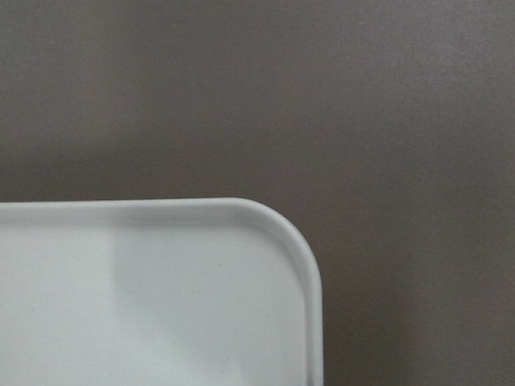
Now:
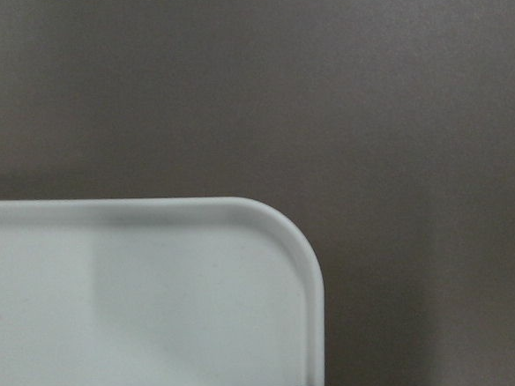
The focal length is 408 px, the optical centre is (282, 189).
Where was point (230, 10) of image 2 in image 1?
[259, 108]
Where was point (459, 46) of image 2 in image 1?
[438, 137]
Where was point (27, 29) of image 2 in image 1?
[104, 121]
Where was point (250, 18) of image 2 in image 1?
[275, 114]
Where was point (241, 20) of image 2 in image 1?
[267, 116]
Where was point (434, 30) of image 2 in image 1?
[417, 124]
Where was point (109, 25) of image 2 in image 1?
[167, 119]
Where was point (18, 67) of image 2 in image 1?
[97, 150]
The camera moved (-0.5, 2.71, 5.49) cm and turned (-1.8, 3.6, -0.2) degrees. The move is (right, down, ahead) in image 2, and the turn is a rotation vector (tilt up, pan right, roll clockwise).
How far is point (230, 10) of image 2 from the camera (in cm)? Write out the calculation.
In image 1: (259, 108)
Lens distortion: small
Corrected for the turn = (259, 108) rotated by (1.8, -3.6, 0.2) degrees = (233, 94)
Parallax in y = 94 - 10 = 84 px
Pixels from centre = 94 - 189 = -95 px
Depth = (focal length · move down - pixels from centre · move ahead) / parallax = (408 · 2.71 - (-95) · 5.49) / 84 = (1105.68 - (-521.55)) / 84 = 1627.23 / 84 = 19.4 cm
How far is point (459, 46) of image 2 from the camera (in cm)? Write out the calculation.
In image 1: (438, 137)
Lens distortion: small
Corrected for the turn = (438, 137) rotated by (1.8, -3.6, 0.2) degrees = (410, 126)
Parallax in y = 126 - 46 = 80 px
Pixels from centre = 126 - 189 = -63 px
Depth = (focal length · move down - pixels from centre · move ahead) / parallax = (408 · 2.71 - (-63) · 5.49) / 80 = (1105.68 - (-345.87)) / 80 = 1451.55 / 80 = 18.1 cm
